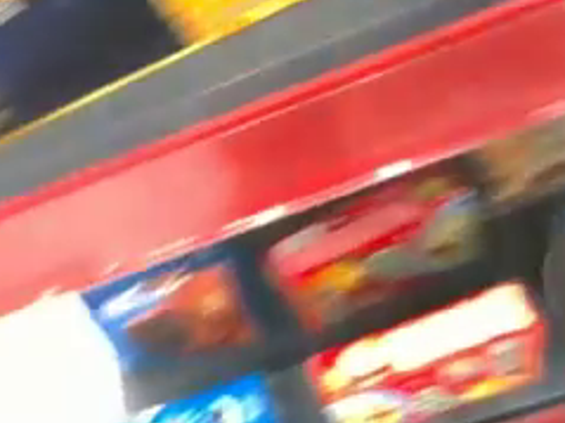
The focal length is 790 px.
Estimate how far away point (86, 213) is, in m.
0.267
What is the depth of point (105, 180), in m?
0.259
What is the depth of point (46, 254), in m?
0.277
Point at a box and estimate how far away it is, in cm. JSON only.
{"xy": [455, 355], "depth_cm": 50.1}
